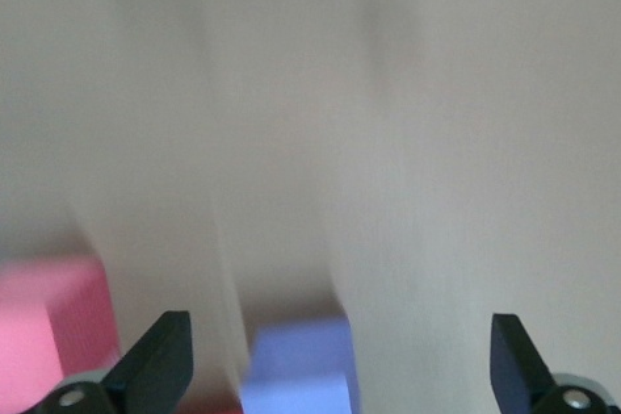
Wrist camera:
Dragging the mouse pointer from the purple block near (299, 394) to the pink cube near (32, 327) in this image, which way would it move, left or right?
[1] left
[2] right
1
Of the two sideways gaps around the pink cube near (32, 327), is the gap to the left border the smaller one?
[1] yes
[2] no
1
